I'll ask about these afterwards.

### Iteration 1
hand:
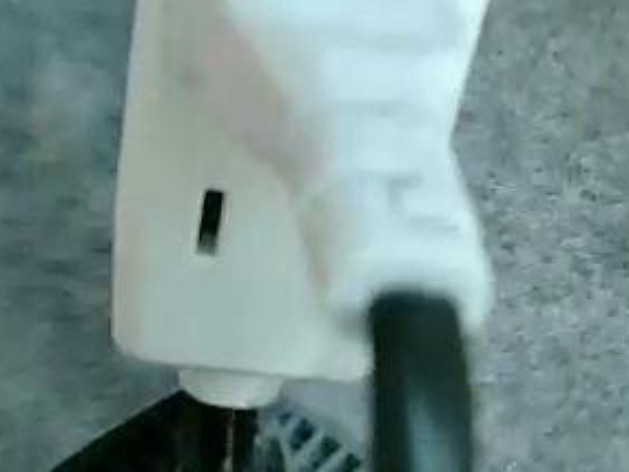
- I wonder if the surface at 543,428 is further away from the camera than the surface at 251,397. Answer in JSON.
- {"value": true}
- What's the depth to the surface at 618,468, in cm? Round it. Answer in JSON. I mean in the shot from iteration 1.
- {"value_cm": 16}

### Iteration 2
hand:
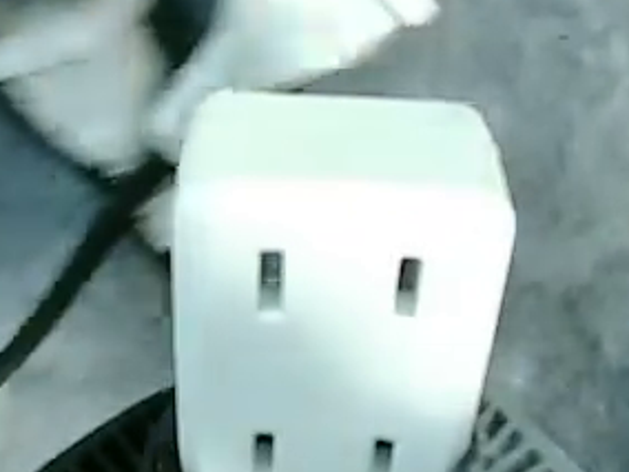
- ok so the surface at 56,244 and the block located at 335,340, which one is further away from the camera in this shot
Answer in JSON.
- {"value": "surface at 56,244"}
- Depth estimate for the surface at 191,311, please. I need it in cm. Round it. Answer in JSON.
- {"value_cm": 11}
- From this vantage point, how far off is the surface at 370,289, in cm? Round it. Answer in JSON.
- {"value_cm": 10}
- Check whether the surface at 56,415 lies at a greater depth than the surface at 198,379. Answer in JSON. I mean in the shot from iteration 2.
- {"value": true}

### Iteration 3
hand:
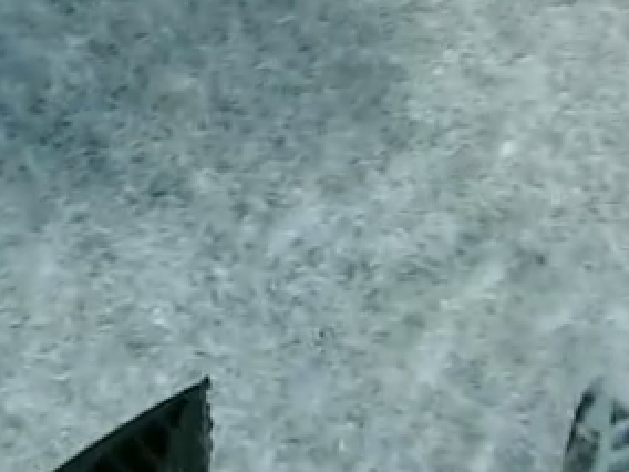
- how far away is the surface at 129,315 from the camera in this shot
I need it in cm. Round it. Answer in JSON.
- {"value_cm": 21}
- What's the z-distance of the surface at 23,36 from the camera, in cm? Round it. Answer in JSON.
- {"value_cm": 22}
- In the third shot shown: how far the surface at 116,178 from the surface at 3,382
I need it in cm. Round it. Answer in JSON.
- {"value_cm": 5}
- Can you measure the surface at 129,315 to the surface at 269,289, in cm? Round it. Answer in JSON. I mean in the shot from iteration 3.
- {"value_cm": 3}
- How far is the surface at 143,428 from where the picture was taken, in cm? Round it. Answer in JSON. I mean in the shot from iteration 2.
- {"value_cm": 12}
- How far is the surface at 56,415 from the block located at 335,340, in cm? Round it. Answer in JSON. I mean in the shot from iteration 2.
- {"value_cm": 9}
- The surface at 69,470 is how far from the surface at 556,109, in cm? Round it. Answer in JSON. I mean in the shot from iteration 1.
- {"value_cm": 9}
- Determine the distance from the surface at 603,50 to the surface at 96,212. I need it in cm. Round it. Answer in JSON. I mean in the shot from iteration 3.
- {"value_cm": 13}
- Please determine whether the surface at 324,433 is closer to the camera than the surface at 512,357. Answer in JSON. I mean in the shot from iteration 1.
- {"value": true}
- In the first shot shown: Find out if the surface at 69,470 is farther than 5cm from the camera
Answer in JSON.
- {"value": true}
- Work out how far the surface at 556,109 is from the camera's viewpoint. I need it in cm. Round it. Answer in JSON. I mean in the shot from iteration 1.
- {"value_cm": 16}
